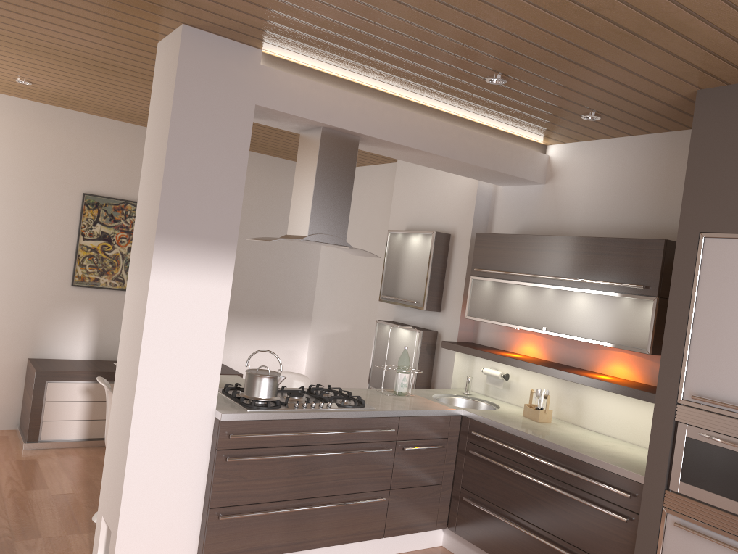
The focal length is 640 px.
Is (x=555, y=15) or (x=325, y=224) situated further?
(x=325, y=224)

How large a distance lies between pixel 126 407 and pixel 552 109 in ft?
8.86

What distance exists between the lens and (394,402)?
395 cm

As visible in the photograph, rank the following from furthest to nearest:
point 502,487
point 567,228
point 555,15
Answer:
1. point 567,228
2. point 502,487
3. point 555,15

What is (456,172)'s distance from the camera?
439 centimetres

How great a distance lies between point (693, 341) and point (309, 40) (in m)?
2.19

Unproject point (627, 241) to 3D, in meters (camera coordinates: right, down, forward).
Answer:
(1.39, -0.19, 3.47)

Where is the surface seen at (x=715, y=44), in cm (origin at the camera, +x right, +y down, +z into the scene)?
(130, -87, 242)

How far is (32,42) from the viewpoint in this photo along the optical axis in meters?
3.56

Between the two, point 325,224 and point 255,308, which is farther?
point 255,308

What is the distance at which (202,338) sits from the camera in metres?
3.13

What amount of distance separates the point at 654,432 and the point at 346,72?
232cm

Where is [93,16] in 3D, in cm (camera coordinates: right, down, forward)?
(-129, -122, 301)

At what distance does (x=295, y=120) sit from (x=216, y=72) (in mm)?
506

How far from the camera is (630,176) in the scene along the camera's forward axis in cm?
385

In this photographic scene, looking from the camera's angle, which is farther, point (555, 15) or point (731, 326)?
point (731, 326)

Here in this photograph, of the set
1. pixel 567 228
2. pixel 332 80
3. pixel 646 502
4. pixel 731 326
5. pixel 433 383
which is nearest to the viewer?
pixel 731 326

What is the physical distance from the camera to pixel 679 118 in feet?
11.1

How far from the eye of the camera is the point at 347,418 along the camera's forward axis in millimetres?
3542

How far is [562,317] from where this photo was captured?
3779 millimetres

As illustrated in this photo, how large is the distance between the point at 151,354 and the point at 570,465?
2171 mm

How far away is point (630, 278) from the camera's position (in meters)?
3.43

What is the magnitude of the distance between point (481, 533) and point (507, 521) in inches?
10.4
